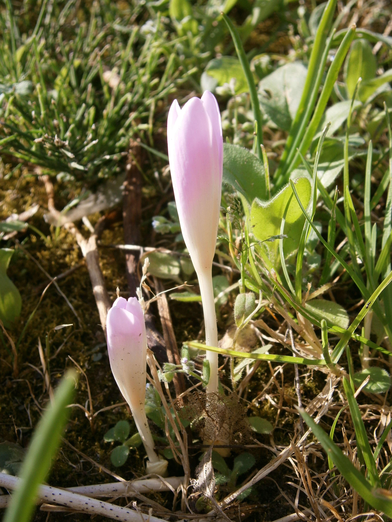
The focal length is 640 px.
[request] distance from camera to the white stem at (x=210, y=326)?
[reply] approximately 245 millimeters
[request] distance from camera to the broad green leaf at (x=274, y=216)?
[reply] approximately 278 millimeters
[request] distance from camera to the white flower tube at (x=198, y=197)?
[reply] approximately 225 millimeters
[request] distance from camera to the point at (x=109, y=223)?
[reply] approximately 372 millimeters
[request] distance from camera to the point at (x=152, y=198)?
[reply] approximately 377 millimeters
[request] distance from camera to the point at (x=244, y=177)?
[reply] approximately 305 millimeters
